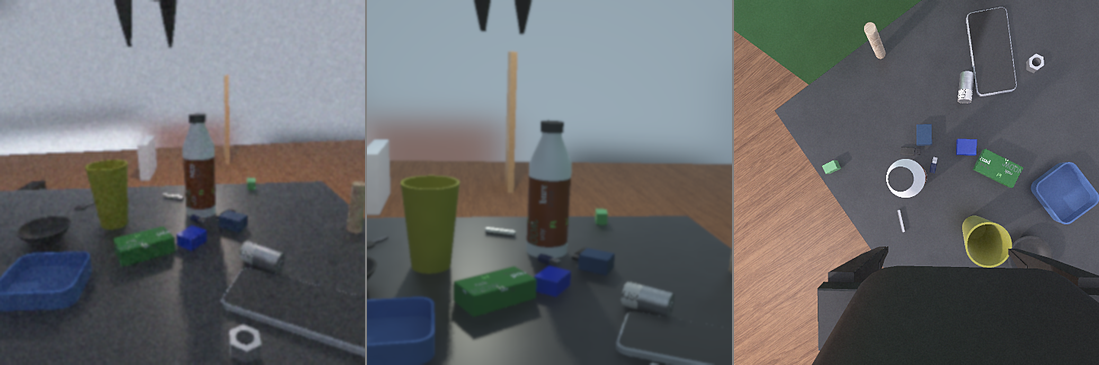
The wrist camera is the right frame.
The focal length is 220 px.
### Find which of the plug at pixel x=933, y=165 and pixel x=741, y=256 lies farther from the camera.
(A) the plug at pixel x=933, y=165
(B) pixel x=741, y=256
(B)

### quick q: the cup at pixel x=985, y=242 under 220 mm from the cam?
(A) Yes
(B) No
(B)

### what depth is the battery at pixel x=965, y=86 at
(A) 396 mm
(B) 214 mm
(A)

